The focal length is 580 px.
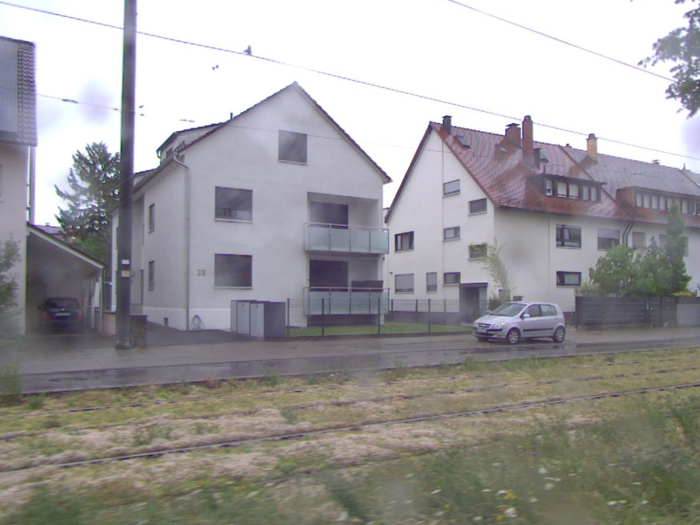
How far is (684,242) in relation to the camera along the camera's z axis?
4198cm

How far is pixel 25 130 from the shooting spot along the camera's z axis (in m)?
20.8

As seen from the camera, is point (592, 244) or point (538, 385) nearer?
point (538, 385)

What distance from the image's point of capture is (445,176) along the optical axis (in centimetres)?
3630

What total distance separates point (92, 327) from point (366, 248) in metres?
12.8

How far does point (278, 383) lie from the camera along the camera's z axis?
405 inches

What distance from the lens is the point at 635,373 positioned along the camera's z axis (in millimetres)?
11853

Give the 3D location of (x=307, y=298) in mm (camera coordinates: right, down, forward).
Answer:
(-1943, 1572, 26509)

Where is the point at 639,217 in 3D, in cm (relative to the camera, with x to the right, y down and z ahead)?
(1912, -281, 3863)

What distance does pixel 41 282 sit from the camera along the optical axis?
26.5 m

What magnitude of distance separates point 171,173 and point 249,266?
207 inches

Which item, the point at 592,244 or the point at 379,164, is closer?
the point at 379,164

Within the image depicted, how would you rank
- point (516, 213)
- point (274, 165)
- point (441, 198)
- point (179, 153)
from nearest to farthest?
point (179, 153) → point (274, 165) → point (516, 213) → point (441, 198)

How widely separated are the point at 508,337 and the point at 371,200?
11653 millimetres

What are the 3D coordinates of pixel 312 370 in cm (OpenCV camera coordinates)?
(-72, 197, 1104)

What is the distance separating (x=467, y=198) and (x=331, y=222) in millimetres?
9598

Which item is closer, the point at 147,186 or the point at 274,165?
the point at 274,165

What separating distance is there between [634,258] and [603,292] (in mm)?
3168

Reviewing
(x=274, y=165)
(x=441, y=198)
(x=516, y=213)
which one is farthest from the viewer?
(x=441, y=198)

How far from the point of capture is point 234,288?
25.4m

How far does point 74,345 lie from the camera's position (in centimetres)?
1722

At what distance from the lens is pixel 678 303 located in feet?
109

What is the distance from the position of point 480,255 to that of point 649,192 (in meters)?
16.6
